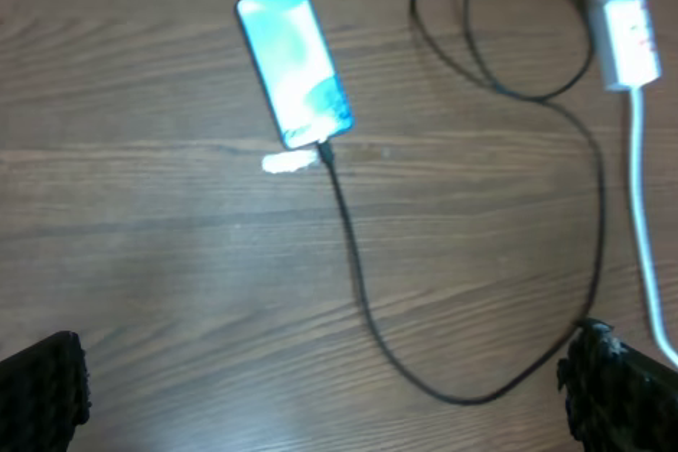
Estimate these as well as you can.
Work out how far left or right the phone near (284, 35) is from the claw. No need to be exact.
Just about 3 centimeters to the left.
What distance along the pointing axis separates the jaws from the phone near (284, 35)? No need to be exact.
That'd be 42 centimeters.
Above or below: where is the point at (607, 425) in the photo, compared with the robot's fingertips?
In the photo, the point at (607, 425) is below the robot's fingertips.
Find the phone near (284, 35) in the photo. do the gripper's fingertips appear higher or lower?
The gripper's fingertips are lower in the photo.
